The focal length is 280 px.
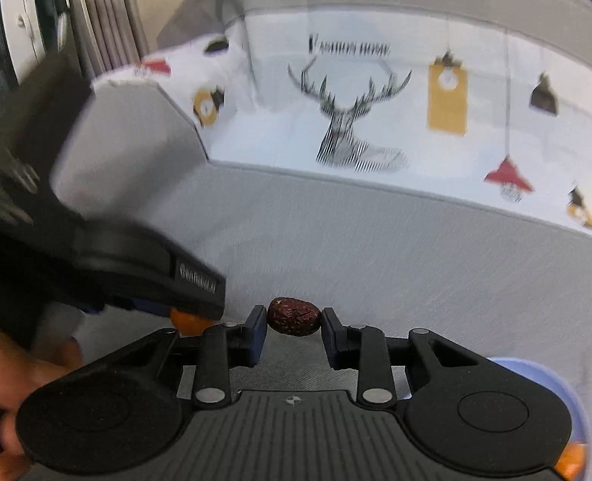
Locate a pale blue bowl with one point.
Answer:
[539, 372]

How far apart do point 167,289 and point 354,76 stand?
416 mm

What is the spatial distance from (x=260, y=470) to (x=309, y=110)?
45.4 cm

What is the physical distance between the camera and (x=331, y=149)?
0.384 metres

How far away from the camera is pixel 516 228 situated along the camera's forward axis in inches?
10.34

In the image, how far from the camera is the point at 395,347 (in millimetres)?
89

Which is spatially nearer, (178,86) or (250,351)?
(250,351)

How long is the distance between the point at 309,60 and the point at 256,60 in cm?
9.2

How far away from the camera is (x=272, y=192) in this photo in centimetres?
34.0

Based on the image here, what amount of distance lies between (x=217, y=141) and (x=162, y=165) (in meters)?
0.115

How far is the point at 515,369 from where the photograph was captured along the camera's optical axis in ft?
0.475

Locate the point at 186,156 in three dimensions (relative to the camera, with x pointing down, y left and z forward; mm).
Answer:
(-110, 142, 341)

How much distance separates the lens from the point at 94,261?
0.252ft

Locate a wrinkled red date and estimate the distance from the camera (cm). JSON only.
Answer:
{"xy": [293, 322], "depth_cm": 13.2}

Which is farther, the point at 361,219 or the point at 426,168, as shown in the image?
the point at 426,168

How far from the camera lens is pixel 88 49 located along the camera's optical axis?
422 mm

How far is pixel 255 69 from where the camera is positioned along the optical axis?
0.420 meters

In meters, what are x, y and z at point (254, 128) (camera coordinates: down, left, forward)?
(-0.180, 0.066, 0.429)
